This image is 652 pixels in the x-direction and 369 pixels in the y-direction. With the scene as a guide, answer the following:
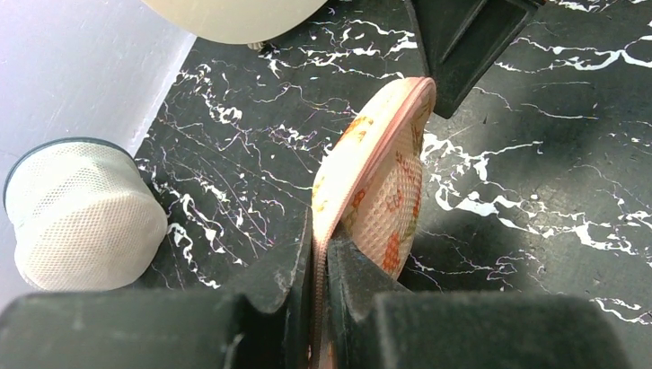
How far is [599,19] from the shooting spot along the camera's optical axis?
0.294m

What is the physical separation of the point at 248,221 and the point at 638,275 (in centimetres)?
34.5

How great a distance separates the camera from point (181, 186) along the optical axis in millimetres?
525

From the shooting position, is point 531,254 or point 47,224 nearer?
point 531,254

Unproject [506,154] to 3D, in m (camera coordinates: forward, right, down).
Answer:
(0.304, 0.142, -0.023)

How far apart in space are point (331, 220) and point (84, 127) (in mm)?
597

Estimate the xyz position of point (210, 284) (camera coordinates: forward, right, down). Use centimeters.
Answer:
(44.1, -13.1, 11.3)

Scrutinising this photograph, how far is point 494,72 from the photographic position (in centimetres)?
32.9

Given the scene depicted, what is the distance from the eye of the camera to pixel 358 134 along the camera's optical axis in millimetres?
140

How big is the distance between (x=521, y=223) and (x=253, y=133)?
0.315 meters

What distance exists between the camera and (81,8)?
528mm

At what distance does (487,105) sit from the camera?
1.065 ft

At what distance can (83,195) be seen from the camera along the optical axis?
0.408 metres

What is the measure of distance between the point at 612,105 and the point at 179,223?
0.471 metres

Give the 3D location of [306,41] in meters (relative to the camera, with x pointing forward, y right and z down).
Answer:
(0.473, -0.024, -0.175)

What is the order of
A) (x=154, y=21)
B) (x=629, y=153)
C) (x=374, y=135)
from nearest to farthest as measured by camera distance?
(x=374, y=135) < (x=629, y=153) < (x=154, y=21)

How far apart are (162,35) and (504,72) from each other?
0.524 meters

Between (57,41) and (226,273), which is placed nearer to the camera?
(226,273)

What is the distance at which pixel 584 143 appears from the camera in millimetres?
277

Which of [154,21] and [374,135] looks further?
[154,21]

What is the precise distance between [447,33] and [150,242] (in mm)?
427

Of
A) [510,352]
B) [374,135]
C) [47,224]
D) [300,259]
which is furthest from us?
[47,224]

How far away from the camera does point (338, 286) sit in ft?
0.276
